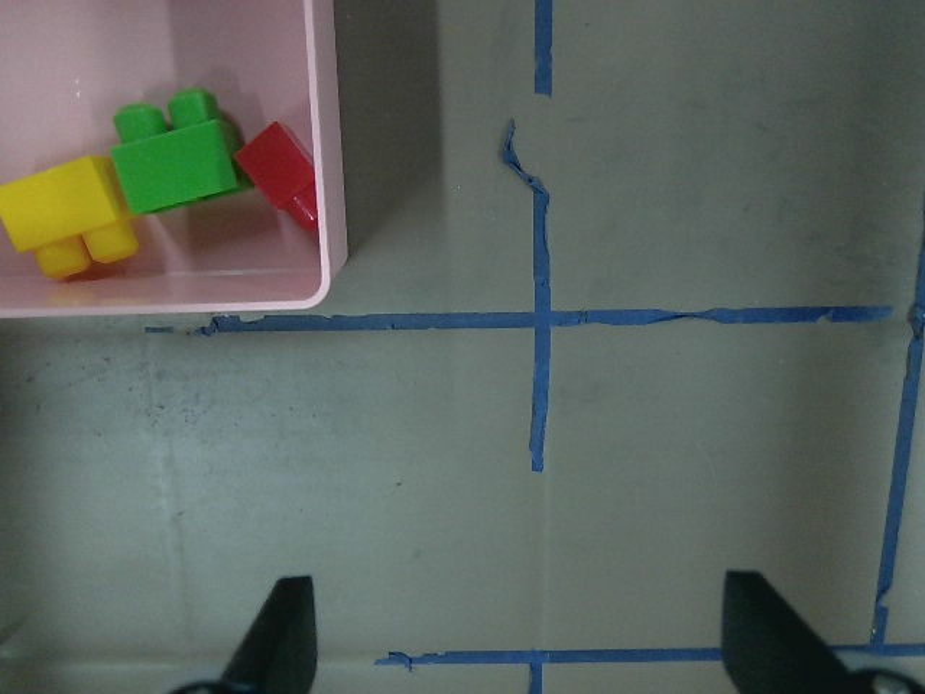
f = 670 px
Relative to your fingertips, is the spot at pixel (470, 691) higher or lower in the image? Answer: lower
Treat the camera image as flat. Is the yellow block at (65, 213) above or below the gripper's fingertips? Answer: above
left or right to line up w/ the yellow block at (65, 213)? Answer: left
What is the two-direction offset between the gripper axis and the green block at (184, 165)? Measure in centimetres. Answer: left 17 cm; up 13 cm
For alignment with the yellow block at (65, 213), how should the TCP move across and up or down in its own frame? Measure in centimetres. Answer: left 24 cm; up 11 cm
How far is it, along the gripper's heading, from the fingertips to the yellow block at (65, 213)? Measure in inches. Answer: 9 in
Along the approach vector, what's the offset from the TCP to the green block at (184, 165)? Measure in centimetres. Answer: 23 cm
